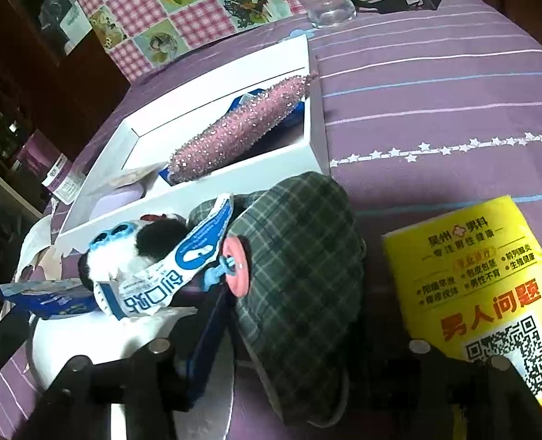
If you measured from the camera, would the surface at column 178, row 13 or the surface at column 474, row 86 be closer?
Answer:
surface at column 474, row 86
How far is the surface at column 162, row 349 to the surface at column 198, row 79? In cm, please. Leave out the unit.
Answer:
30.7
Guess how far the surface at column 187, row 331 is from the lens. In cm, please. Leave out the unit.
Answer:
8.6
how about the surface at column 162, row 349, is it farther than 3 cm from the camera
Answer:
Yep.
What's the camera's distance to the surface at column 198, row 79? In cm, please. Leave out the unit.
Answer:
30.1
